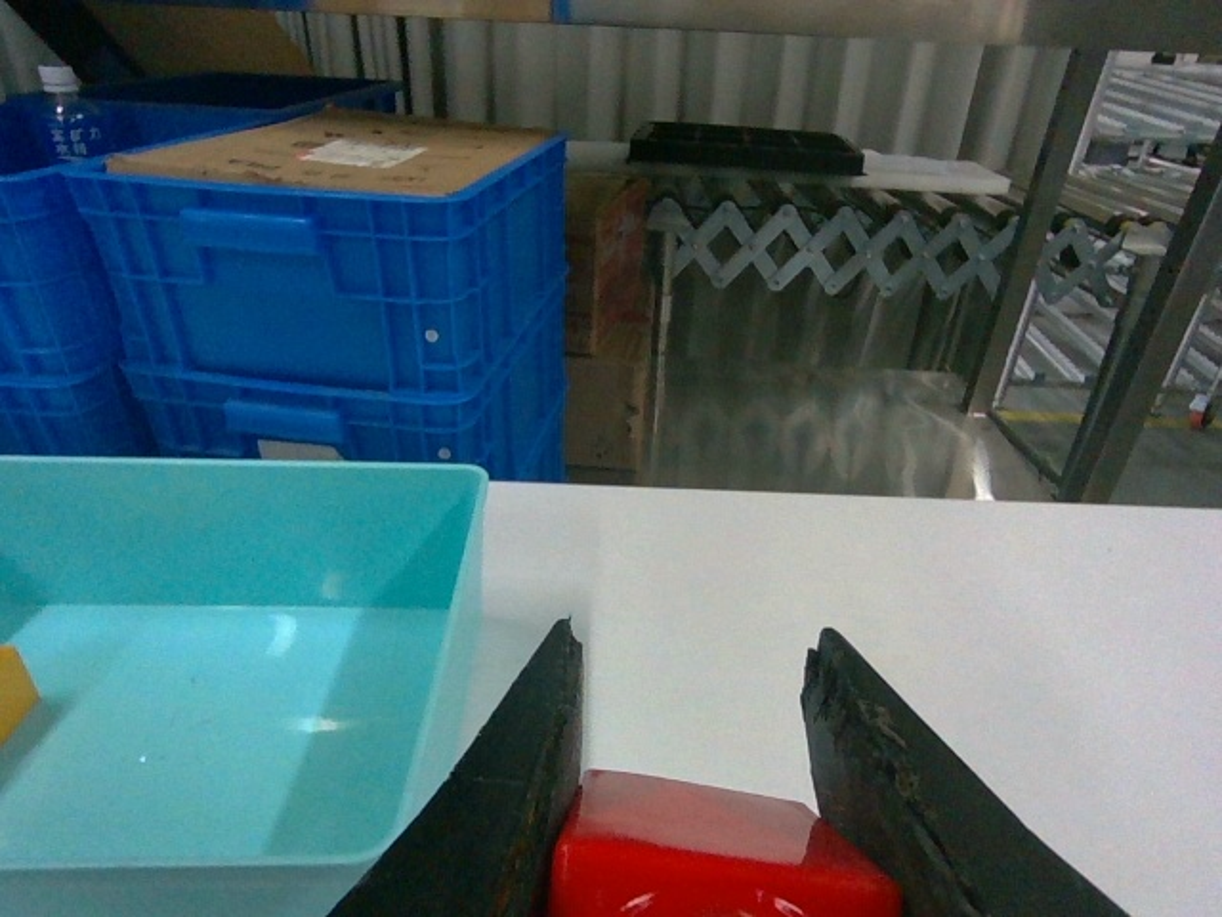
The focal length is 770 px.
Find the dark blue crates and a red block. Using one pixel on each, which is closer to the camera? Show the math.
Dark blue crates: at (327, 287), depth ~ 59.2 cm
Red block: at (716, 862), depth ~ 6.9 cm
Depths: 6.9 < 59.2
Closer: red block
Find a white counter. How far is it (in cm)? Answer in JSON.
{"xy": [917, 595], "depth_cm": 52.1}
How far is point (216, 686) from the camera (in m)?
0.42
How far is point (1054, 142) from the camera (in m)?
1.10
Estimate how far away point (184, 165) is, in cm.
63.4
